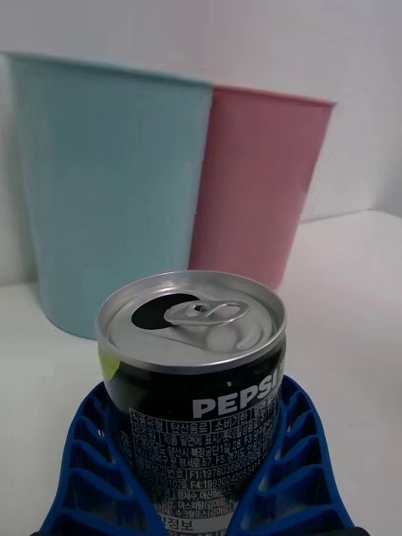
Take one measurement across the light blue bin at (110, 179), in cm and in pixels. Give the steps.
Physical span ≈ 13.9 cm
Opposite edges: (28, 191), (194, 215)
Span in pixels = √((194 - 28)² + (215 - 191)²) = 168 px
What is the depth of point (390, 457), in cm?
23.3
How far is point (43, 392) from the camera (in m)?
0.252
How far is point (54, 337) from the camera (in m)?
0.308
